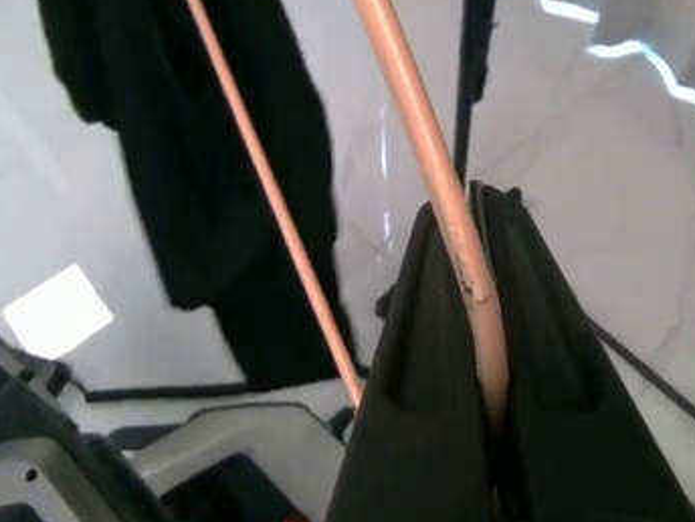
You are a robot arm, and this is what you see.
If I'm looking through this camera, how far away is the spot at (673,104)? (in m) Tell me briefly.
1.48m or so.

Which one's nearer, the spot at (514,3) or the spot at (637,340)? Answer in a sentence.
The spot at (637,340) is closest.

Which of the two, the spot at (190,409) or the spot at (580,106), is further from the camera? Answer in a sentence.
The spot at (580,106) is farther.

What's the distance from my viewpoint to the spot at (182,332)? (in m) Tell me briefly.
About 1.32m.

